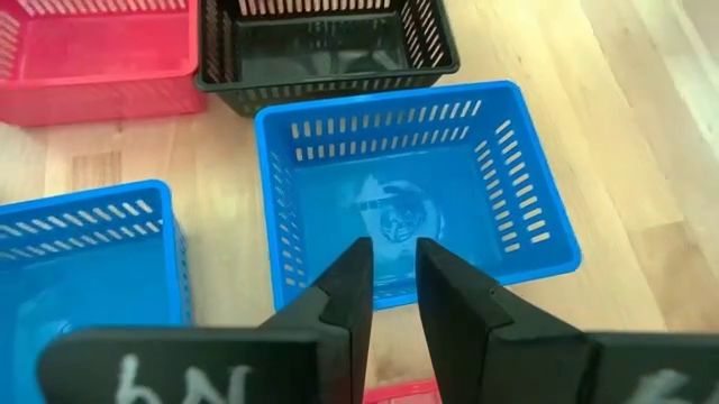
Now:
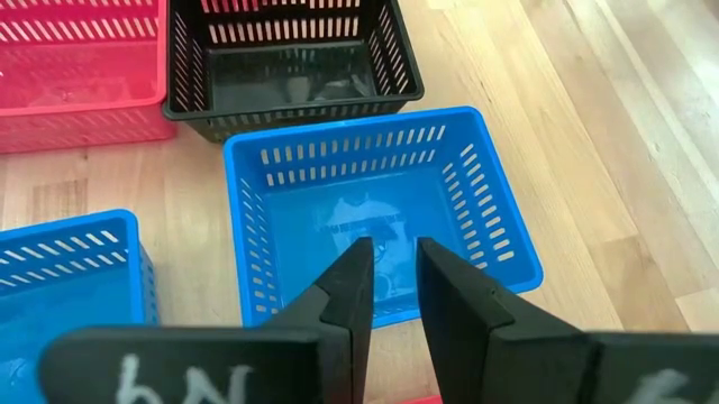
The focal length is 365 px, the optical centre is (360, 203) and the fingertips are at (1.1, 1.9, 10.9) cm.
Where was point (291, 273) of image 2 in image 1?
[318, 248]
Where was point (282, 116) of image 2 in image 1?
[312, 89]
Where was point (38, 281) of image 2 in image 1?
[78, 247]
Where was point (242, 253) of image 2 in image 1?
[272, 226]
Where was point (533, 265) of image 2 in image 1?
[570, 247]
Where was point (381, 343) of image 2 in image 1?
[408, 321]
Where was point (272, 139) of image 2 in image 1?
[302, 112]
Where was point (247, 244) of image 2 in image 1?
[277, 218]
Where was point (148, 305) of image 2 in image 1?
[181, 275]
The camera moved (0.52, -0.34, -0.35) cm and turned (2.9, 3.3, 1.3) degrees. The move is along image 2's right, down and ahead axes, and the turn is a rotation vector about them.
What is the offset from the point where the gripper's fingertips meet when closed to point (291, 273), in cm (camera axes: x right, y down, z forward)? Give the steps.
Same point in image 1: (318, 248)
Lens distortion: small
Without the rotation = (318, 248) rotated by (-2.9, -3.3, -1.3) degrees = (297, 269)
Parallax in x = 297 - 291 = 6 px, too small to triangulate
Depth ≈ 22.7 cm
Right of the camera = (x - centre x) · depth / focal length = (291 - 360) · 22.7 / 365 = -4.3 cm
Down from the camera = (y - centre y) · depth / focal length = (273 - 203) · 22.7 / 365 = 4.4 cm
Offset = (right, down, depth) - fingertips = (-4.3, 4.4, 22.7) - (1.1, 1.9, 10.9) = (-5.4, 2.5, 11.8) cm
Between the fingers? no
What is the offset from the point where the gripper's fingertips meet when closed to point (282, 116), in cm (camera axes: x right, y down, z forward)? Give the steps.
Same point in image 1: (312, 89)
Lens distortion: small
Without the rotation = (312, 89) rotated by (-2.9, -3.3, -1.3) degrees = (289, 109)
Parallax in x = 289 - 282 = 7 px, too small to triangulate
Depth ≈ 22.0 cm
Right of the camera = (x - centre x) · depth / focal length = (282 - 360) · 22.0 / 365 = -4.7 cm
Down from the camera = (y - centre y) · depth / focal length = (116 - 203) · 22.0 / 365 = -5.2 cm
Offset = (right, down, depth) - fingertips = (-4.7, -5.2, 22.0) - (1.1, 1.9, 10.9) = (-5.8, -7.1, 11.1) cm
Between the fingers? no
